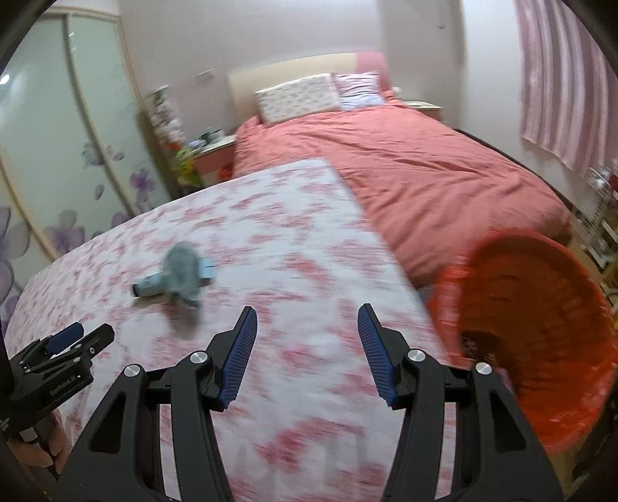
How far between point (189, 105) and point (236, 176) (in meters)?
1.240

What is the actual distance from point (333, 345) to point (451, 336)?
0.102 m

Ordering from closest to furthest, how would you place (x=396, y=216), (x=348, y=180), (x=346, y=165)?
(x=396, y=216) < (x=348, y=180) < (x=346, y=165)

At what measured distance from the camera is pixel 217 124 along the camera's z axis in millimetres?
1847

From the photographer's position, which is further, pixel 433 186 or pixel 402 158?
pixel 402 158

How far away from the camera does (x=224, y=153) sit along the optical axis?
1.737 m

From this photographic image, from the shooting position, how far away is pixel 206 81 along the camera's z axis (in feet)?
5.106

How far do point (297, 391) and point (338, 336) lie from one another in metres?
0.055

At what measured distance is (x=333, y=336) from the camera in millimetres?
182

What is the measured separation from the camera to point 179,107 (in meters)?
1.636

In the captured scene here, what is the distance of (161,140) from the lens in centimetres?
165.7

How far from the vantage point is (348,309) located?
19.8 centimetres

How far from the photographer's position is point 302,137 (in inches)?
54.00

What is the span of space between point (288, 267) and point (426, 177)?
809mm

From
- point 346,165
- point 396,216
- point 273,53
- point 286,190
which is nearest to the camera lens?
point 286,190

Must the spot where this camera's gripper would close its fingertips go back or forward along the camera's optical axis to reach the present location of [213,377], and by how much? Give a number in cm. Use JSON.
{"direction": "back", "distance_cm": 6.1}

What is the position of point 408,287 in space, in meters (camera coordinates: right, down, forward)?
(0.090, 0.033, 0.201)

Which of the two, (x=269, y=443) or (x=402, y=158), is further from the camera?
(x=402, y=158)

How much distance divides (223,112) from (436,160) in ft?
5.994

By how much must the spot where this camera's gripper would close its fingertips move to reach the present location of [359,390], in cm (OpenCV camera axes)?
(3.4, 6.3, 1.7)

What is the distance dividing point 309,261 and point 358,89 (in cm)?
210.9

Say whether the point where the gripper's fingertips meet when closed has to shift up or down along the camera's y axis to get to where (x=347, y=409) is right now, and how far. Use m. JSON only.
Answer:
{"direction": "down", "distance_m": 0.073}

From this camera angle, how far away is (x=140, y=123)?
149.4 cm

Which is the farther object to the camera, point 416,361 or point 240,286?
point 240,286

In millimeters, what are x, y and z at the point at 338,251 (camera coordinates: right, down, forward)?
(30, 0, 250)

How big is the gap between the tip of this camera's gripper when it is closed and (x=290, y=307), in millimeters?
82

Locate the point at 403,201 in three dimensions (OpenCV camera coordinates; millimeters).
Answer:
(304, -162, 718)
